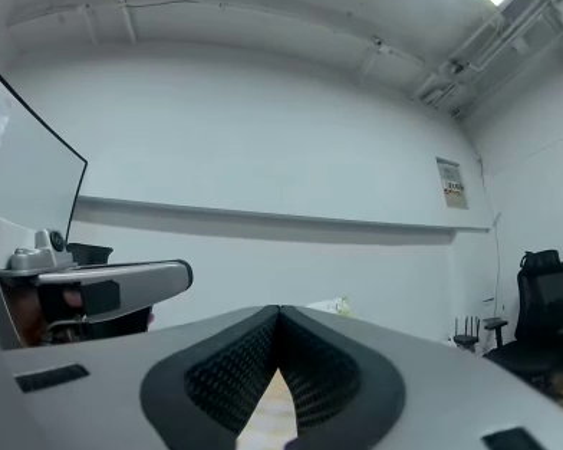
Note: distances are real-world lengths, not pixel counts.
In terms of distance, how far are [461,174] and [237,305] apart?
8.551 ft

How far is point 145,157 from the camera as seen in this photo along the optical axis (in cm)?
127.6

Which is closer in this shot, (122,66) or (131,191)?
(131,191)

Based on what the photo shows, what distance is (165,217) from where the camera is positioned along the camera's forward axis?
1339 mm

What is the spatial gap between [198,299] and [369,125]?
1.97 metres

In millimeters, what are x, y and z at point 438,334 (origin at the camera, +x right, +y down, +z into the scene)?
(1414, 1025, 1621)

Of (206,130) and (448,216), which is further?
(448,216)

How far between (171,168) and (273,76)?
3.954ft

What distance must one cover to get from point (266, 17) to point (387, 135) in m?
1.54

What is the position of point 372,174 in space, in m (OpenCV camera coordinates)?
(0.745, -0.402, 1.647)

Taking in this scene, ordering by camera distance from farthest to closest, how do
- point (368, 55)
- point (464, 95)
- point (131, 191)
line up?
point (464, 95)
point (368, 55)
point (131, 191)

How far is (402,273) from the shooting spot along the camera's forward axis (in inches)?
65.64

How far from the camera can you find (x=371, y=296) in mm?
1561

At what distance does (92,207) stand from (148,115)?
0.77 meters

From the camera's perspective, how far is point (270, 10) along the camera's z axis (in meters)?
1.24

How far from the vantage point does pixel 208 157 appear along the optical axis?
1376 millimetres

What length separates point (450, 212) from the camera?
1.78 m

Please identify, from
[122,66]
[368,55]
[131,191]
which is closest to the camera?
[131,191]

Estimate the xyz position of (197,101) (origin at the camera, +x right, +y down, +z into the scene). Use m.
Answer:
(-0.656, -0.942, 1.450)

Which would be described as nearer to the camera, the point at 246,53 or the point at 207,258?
the point at 207,258

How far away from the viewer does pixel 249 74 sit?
1.61m

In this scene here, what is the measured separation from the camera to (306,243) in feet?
5.06

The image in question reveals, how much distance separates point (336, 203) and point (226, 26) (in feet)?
6.11
